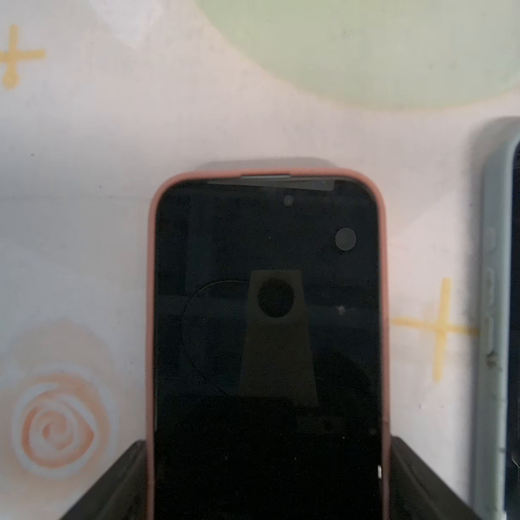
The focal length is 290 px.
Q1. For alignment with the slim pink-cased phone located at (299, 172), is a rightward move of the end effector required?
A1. Yes.

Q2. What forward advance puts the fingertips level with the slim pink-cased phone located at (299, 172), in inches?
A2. 1.4 in along the approach axis.

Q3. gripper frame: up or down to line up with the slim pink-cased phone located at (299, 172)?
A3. It's up.

